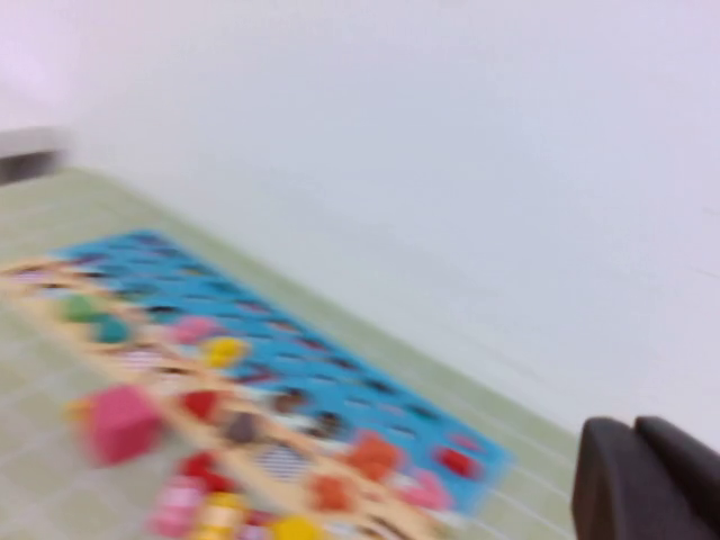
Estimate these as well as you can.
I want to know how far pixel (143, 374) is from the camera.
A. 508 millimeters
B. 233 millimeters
A
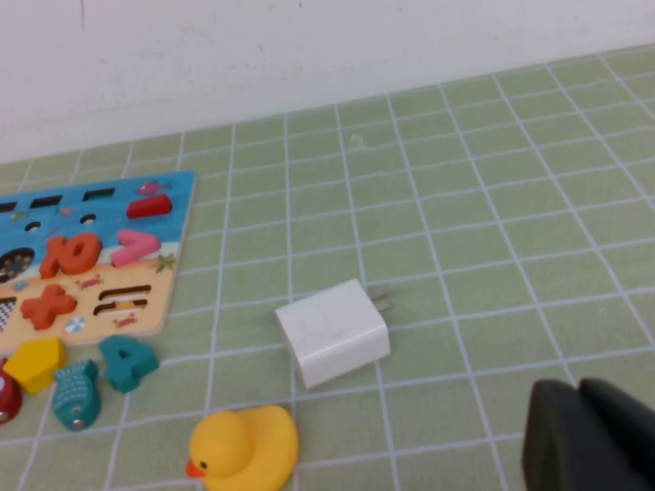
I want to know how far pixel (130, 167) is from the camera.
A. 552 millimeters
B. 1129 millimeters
A
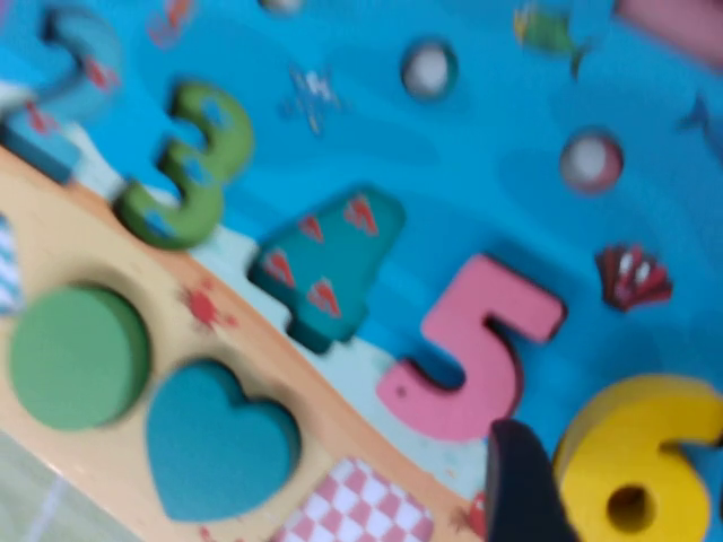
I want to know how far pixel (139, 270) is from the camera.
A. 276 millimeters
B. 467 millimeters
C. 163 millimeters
C
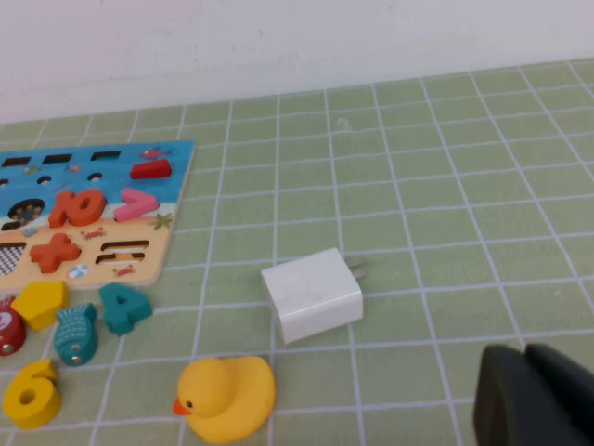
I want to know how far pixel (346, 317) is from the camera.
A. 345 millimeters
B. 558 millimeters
A
